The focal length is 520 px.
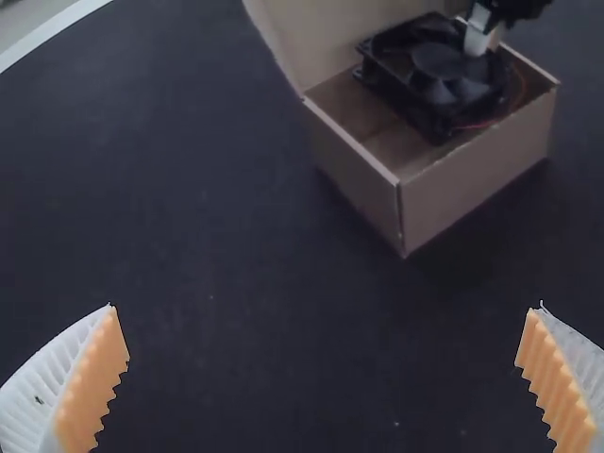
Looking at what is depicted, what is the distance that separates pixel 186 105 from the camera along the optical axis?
0.559 metres

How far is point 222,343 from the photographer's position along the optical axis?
38.6cm

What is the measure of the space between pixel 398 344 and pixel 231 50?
0.430 meters

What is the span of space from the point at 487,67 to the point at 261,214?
227 mm

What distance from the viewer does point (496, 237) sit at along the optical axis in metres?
0.397

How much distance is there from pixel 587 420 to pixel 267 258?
0.350 metres

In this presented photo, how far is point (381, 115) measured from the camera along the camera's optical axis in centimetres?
46.7

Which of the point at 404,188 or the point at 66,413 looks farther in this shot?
the point at 404,188

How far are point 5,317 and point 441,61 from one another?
0.476 m

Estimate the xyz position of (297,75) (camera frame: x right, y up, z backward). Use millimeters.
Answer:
(-22, 125, -391)

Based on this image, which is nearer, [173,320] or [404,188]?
[404,188]

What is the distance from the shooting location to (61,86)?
0.659 metres

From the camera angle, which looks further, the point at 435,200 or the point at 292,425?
the point at 435,200

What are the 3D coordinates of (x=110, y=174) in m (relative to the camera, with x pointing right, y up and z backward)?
(-0.233, 0.067, -0.519)

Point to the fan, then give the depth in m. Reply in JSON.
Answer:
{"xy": [439, 76], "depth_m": 0.346}

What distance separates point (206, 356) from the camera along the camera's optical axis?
1.253ft

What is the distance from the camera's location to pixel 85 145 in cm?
55.7

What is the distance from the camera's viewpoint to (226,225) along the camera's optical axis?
44.9 centimetres
